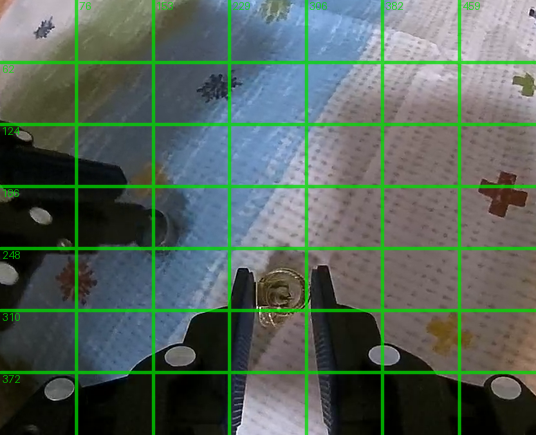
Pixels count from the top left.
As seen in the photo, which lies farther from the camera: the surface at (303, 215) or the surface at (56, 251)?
surface at (303, 215)
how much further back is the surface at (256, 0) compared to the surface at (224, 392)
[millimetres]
135
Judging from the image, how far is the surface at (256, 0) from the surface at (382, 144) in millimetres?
126
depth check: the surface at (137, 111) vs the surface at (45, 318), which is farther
surface at (137, 111)
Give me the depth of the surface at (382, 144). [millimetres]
156
